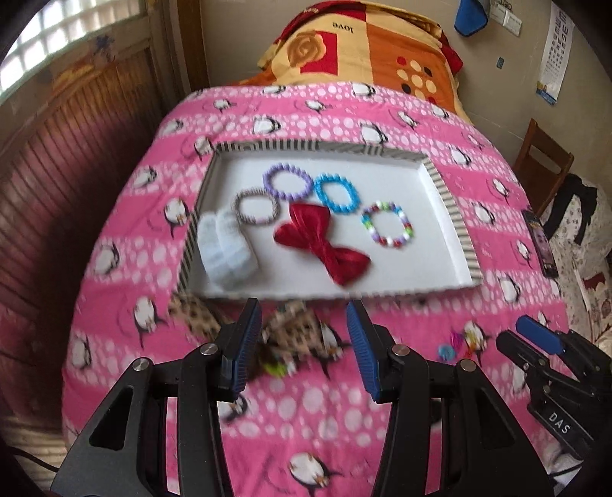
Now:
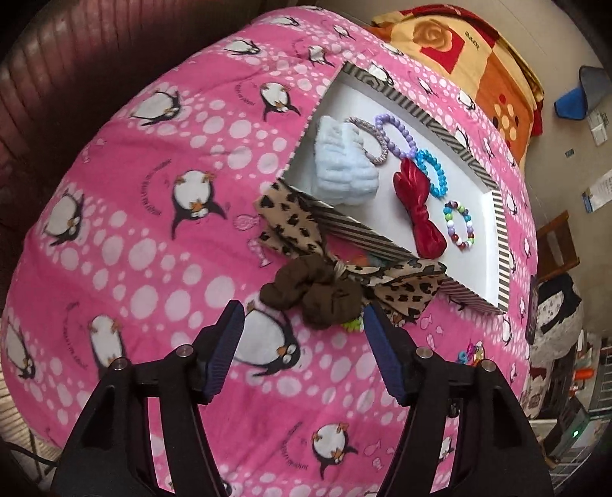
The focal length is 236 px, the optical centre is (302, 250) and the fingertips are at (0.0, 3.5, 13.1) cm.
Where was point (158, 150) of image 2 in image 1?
[117, 293]
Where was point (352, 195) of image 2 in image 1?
[235, 273]
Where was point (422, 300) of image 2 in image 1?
[311, 337]
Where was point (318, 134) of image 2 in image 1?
[197, 238]
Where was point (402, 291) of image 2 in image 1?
[295, 333]
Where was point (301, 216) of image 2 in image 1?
[197, 311]
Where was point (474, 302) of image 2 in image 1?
[427, 295]
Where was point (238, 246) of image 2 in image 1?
[180, 341]
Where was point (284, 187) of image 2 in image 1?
[176, 297]
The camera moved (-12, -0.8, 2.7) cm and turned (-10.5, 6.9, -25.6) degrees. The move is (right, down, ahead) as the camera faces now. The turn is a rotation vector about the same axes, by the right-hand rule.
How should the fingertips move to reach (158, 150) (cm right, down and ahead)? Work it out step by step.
Same point in image 1: (117, 293)
Lens distortion: too large to triangulate
Estimated depth ≈ 15.8 cm
Right of the camera ≈ -12.1 cm
Down from the camera ≈ -8.4 cm
From the fingertips = (right, down, depth) - fingertips = (-12.1, -8.4, 15.8) - (0.0, 3.5, 13.1) = (-12.1, -11.9, 2.7) cm
Is that point where the fingertips would close? no
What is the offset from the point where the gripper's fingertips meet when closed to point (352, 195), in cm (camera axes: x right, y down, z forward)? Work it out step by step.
Same point in image 1: (235, 273)
Lens distortion: small
Corrected for the turn = (235, 273) rotated by (10.5, -6.9, 25.6) degrees = (209, 192)
Parallax in x = 209 - 352 = -143 px
Pixels from centre = 209 - 302 = -93 px
Depth = (focal length * move right - pixels from centre * move ahead) / parallax = (236 * (-12) - (-93) * 2.7) / (-143) = (-2832 - (-251.1)) / (-143) = -2580.9 / (-143) = 18.0 cm
Right of the camera = (x - centre x) * depth / focal length = (352 - 302) * 18.0 / 236 = 3.8 cm
Down from the camera = (y - centre y) * depth / focal length = (195 - 250) * 18.0 / 236 = -4.2 cm
From the fingertips = (right, down, depth) - fingertips = (3.8, -4.2, 18.0) - (0.0, 3.5, 13.1) = (3.8, -7.7, 4.9) cm
Is that point where the fingertips would close? no
